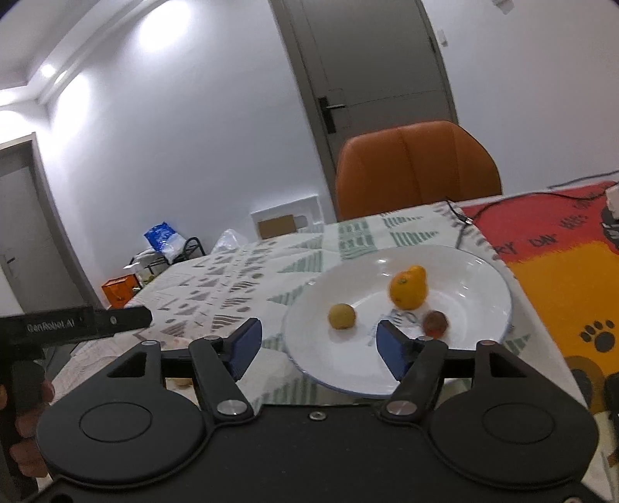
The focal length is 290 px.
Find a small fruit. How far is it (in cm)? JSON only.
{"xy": [342, 317], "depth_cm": 27.8}
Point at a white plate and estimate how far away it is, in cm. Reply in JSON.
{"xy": [467, 289], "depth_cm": 25.7}
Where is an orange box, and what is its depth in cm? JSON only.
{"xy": [119, 290], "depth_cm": 216.2}
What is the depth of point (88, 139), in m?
1.735
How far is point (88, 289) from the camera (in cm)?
212.6
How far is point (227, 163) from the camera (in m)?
1.777
